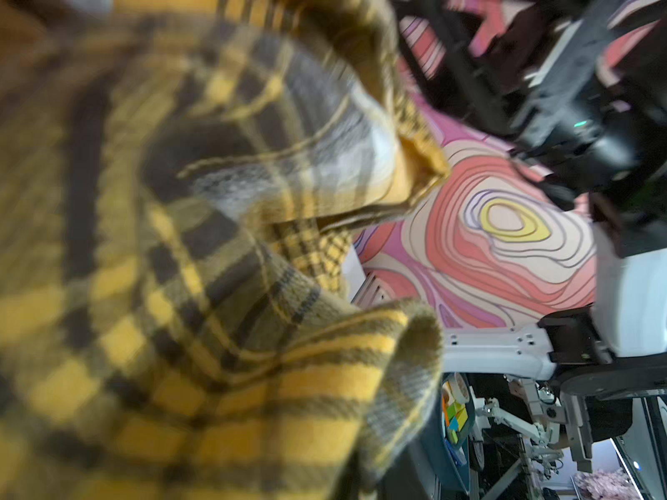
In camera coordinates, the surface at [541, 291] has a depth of 61.7 centimeters.
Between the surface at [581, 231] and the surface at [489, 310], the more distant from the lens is the surface at [489, 310].
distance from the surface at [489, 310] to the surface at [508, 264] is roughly 12.2 centimeters
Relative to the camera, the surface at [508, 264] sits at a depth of 62.8 centimeters.
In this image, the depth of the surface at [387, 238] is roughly 72.7 centimeters.
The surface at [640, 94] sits 17.3 centimeters from the camera.
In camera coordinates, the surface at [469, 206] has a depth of 62.1 centimeters.
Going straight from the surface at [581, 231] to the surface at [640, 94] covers 49.7 centimeters.
